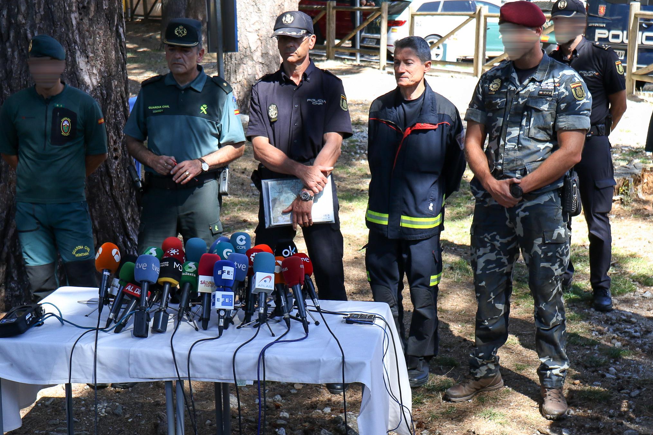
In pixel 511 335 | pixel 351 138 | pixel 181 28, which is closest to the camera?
pixel 181 28

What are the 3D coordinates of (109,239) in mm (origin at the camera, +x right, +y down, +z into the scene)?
(-1560, 160, 5915)

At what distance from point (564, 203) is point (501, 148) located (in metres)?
0.45

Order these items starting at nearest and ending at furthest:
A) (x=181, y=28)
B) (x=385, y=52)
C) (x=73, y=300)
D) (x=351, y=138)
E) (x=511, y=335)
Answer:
(x=73, y=300) < (x=181, y=28) < (x=511, y=335) < (x=351, y=138) < (x=385, y=52)

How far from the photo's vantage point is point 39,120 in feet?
15.8

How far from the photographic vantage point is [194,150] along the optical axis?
192 inches

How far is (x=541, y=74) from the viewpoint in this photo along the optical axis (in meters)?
4.39

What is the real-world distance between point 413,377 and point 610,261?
2194 mm

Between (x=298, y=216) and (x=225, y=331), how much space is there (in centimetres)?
148

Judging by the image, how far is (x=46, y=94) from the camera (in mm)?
4862

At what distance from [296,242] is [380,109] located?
3.09 m

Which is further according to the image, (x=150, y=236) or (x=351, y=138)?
(x=351, y=138)

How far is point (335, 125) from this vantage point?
4.90 meters

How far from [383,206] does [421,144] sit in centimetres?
42

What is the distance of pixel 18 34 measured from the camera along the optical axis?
554 centimetres

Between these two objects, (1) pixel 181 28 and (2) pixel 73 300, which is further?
(1) pixel 181 28

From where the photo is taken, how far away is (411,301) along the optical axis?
6.33m

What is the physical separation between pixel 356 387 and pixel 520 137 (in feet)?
6.24

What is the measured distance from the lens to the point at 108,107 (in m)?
5.88

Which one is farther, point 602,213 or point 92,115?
point 602,213

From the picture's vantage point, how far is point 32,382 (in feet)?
11.2

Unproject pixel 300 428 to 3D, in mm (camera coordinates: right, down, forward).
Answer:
(-143, 1166, 4578)

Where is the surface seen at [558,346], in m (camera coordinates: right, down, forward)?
(1.27, 0.71, 4.64)
